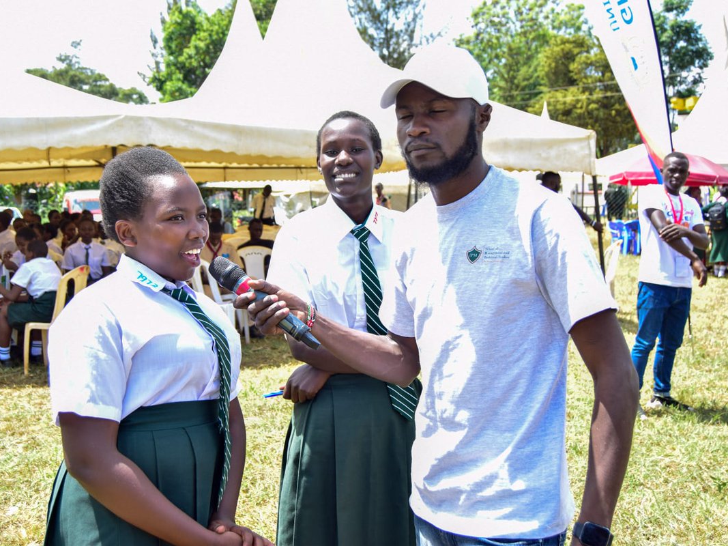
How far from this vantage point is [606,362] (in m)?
1.55

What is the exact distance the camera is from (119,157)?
1985 mm

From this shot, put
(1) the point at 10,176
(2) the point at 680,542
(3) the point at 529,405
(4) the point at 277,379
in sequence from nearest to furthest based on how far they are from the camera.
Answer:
(3) the point at 529,405, (2) the point at 680,542, (4) the point at 277,379, (1) the point at 10,176

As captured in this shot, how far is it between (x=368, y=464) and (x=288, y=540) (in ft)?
1.38

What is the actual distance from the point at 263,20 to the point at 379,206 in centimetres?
4178

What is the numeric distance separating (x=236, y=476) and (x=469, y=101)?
128 cm

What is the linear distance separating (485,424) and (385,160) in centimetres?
822

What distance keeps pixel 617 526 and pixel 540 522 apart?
8.71 feet

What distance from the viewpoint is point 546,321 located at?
5.42 ft

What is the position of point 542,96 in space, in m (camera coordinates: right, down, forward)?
(10.99, -10.84, 41.40)

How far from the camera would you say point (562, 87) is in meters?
38.1

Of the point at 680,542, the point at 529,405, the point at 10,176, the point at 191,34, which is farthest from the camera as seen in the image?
the point at 191,34

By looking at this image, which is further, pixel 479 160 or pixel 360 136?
pixel 360 136

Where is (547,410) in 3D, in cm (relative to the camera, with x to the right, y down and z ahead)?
(45, 34, 167)

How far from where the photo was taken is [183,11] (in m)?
38.2

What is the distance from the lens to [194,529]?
1710 millimetres

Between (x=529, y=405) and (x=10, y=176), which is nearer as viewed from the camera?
(x=529, y=405)

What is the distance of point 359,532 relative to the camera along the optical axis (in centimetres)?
243

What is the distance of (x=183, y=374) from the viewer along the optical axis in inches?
69.8

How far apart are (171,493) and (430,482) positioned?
0.69 meters

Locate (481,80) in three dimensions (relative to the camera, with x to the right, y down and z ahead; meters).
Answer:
(0.31, -0.51, 1.79)

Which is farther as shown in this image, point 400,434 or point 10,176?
point 10,176

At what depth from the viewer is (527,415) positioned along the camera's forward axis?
164 cm
